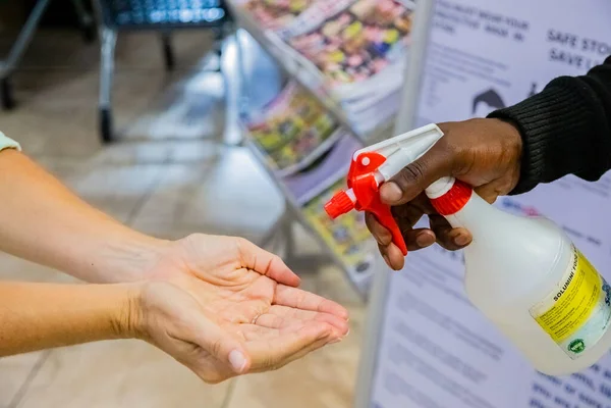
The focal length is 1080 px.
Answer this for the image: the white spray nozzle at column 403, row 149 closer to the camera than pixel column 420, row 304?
yes
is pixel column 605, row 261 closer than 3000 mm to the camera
yes
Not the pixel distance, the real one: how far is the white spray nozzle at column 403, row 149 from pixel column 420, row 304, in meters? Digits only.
0.487
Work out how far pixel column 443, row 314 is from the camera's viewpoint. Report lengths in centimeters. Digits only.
158.6
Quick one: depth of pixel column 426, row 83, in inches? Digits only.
59.2
